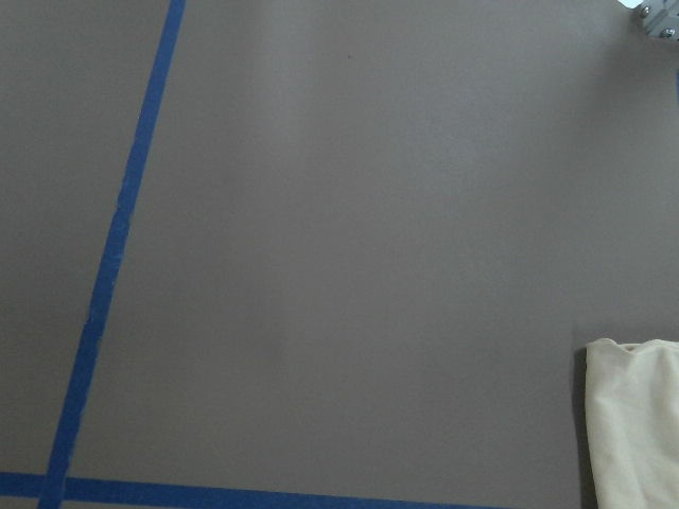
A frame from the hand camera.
In the depth comparison of pixel [588, 19] and pixel [332, 373], the closer one is pixel [332, 373].
Pixel [305, 349] appears at a camera distance of 26.8 centimetres.
Along the camera's viewing axis, pixel [410, 125] is 33.2 centimetres out.
